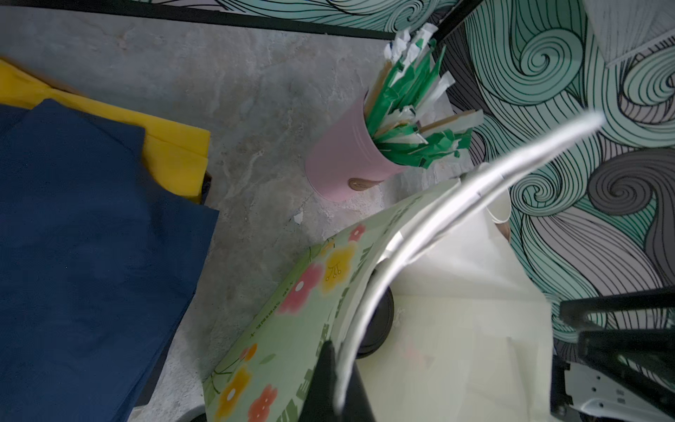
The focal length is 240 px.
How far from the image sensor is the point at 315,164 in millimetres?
368

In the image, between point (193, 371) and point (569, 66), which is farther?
point (569, 66)

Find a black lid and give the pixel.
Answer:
(376,328)

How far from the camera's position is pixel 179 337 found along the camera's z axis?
0.892ft

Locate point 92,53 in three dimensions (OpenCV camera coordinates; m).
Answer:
(-0.287, -0.184, 0.283)

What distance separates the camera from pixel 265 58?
400 millimetres

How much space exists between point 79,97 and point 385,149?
0.310m

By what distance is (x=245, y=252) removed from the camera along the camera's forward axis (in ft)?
1.067

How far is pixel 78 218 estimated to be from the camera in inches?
8.16

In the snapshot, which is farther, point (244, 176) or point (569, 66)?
point (569, 66)

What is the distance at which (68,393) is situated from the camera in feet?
0.551

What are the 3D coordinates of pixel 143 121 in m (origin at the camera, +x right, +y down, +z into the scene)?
(-0.190, -0.090, 0.237)

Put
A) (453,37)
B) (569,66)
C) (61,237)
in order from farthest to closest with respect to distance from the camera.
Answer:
(453,37)
(569,66)
(61,237)

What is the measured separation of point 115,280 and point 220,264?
109 mm

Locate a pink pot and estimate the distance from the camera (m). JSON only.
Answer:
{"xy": [347, 160], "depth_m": 0.308}

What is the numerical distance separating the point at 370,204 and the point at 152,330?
0.356m

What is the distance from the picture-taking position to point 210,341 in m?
0.286

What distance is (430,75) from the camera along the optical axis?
0.284m
